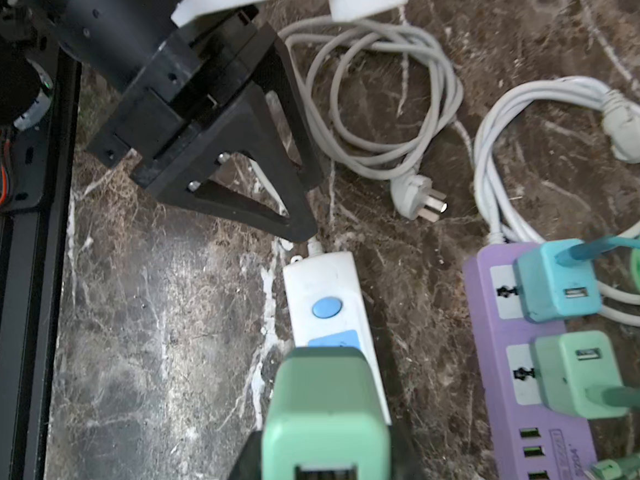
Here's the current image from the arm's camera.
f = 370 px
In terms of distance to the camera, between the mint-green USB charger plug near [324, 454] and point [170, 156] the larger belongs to point [170, 156].
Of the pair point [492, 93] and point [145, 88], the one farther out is point [492, 93].
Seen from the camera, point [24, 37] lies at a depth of 34.1 centimeters.
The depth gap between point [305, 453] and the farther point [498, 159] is 23.5 centimeters.
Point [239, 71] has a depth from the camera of 15.5 centimeters.
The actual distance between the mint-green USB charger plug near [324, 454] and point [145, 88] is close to 12.9 centimeters.
